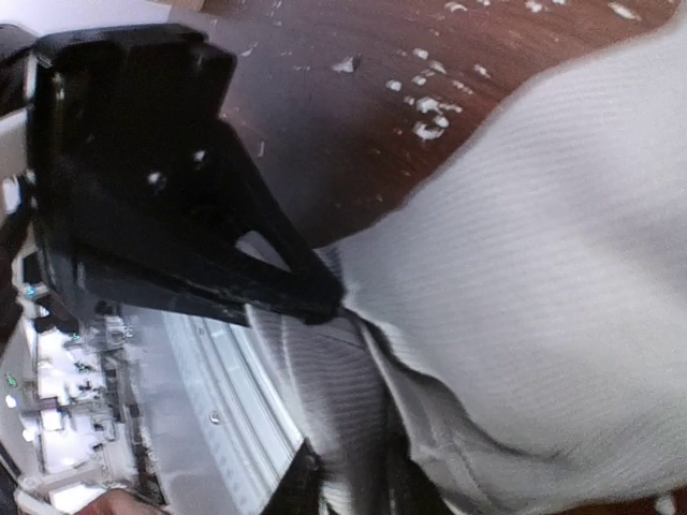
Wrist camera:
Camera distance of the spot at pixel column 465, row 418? ~8.2 centimetres
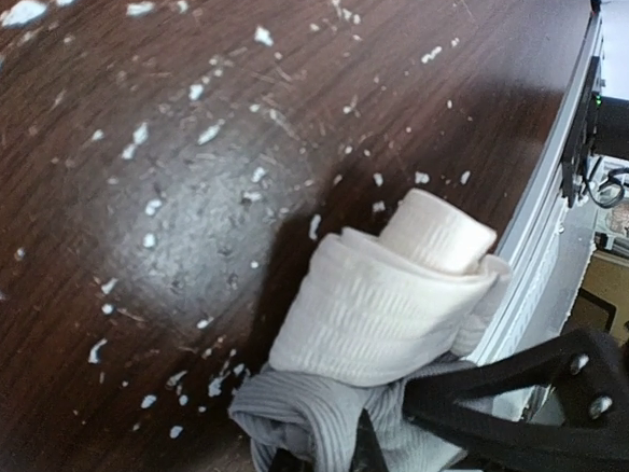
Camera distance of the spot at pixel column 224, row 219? ~7.2 centimetres
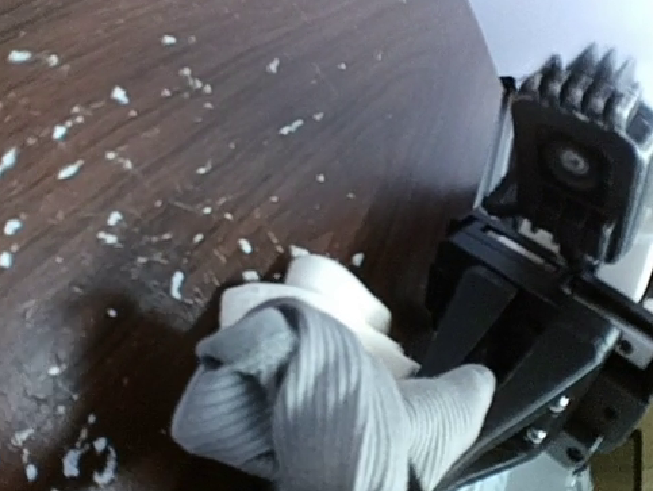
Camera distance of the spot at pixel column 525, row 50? ~49.4 centimetres
